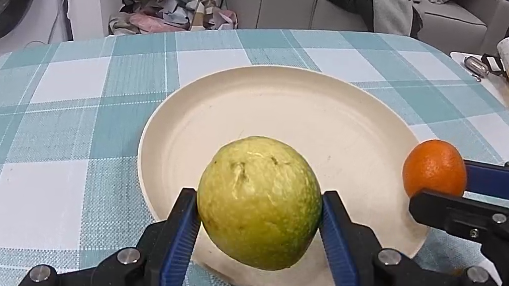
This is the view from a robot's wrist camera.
To move the cream plate at (x=355, y=143) closer to the middle of the picture, which way would it have to go, right or left?
[A] left
[B] right
[A] left
Once the image is turned upside down by a half-turn rotation, is the orange at (x=433, y=165) on the right or left of the large green-yellow fruit at (x=257, y=190)?
[A] right
[B] left
[B] left
Which way should the camera pan to push the cream plate at (x=355, y=143) further from the centre of the view, right or left?
[A] left
[B] right
[A] left
A point one quarter of the way from the orange at (x=433, y=165) toward the large green-yellow fruit at (x=257, y=190) lies on which side of the orange at (x=433, y=165), right or left?
[A] left
[B] right
[A] left
